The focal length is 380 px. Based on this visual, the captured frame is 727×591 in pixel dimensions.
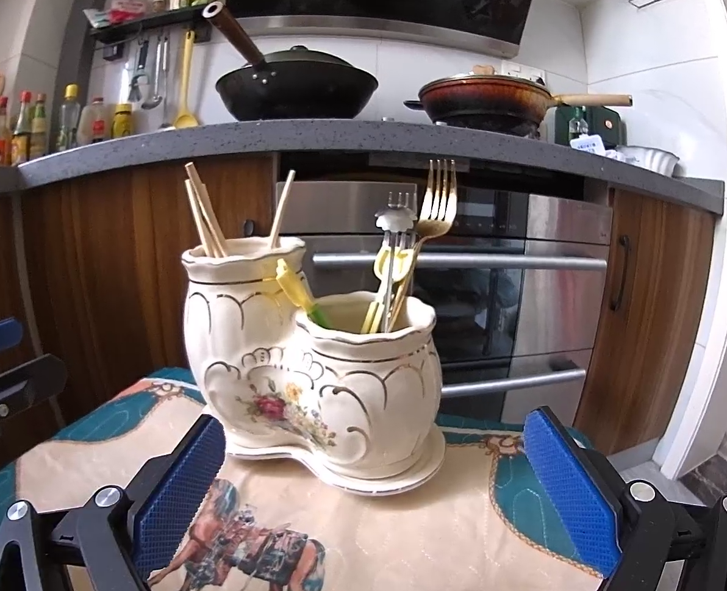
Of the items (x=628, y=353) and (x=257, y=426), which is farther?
(x=628, y=353)

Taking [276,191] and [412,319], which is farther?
[276,191]

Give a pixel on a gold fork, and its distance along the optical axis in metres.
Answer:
(436,207), 0.256 metres

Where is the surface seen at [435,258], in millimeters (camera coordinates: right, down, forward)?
(98, -51, 505)

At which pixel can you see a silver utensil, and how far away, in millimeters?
(393,249), 244 millimeters

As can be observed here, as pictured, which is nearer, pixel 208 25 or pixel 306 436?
pixel 306 436

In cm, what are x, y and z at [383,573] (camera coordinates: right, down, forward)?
(0.9, 14.5, 15.7)

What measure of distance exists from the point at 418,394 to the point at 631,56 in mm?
1317

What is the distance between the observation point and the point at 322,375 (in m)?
0.19

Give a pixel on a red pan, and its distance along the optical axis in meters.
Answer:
(491, 97), 0.672 meters

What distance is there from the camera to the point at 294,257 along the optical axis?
0.22m

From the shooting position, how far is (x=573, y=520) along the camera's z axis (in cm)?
6.8

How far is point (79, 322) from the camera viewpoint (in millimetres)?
490

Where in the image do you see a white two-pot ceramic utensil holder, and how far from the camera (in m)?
(314, 371), 0.195 m

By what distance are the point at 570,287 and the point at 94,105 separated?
1284 mm

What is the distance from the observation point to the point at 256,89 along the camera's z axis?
61.7 centimetres

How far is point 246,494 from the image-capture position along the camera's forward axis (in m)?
0.21

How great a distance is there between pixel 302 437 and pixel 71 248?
20.22 inches

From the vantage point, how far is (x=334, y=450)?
201 millimetres

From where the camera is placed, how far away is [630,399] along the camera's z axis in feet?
2.34

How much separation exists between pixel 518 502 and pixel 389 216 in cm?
20.7

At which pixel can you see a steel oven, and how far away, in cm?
(497, 298), 58.5 cm
